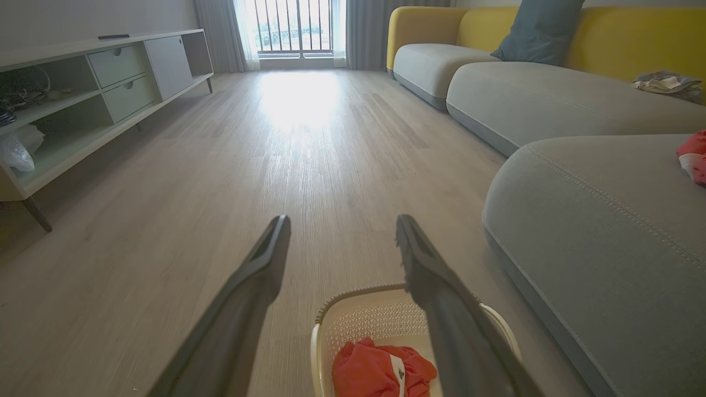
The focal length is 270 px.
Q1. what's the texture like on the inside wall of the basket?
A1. it's covered in a pattern of small holes or dots.

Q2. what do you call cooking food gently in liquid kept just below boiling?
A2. simmering

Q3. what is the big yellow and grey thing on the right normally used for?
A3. sitting or lounging on

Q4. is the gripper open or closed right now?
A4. it's open

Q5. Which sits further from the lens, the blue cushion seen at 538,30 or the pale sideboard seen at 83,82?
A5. the blue cushion

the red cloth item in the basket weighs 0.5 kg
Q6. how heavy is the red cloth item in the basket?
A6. 0.5 kg

